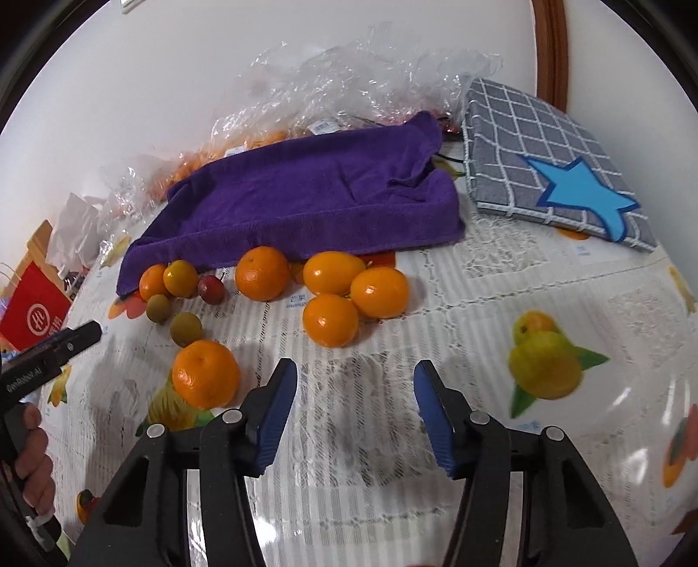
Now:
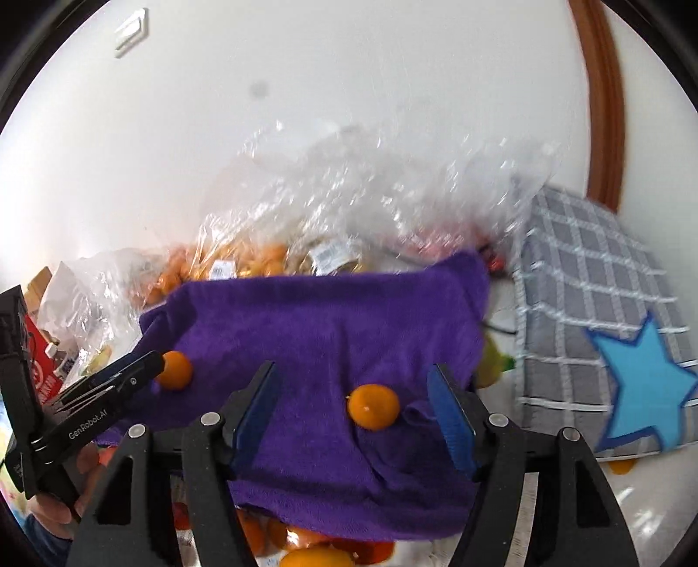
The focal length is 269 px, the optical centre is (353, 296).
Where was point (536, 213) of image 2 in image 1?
[477, 93]
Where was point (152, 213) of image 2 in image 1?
[161, 133]
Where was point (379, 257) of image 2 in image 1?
[361, 123]
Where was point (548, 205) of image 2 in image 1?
[486, 89]
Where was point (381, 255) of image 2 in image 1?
[363, 123]
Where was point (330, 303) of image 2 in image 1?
[326, 153]
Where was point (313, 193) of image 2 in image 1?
[306, 93]
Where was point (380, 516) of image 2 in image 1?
[378, 208]
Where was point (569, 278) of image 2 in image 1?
[503, 128]
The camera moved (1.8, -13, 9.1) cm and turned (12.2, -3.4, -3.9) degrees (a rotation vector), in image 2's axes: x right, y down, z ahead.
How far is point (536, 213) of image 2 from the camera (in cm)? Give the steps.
In image 1: (477, 93)
Lens distortion: too large to triangulate
Depth by eye ≈ 23.6 cm
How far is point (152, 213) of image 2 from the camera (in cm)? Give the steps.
In image 1: (161, 133)
Lens distortion: too large to triangulate
Depth by eye ≈ 39.9 cm
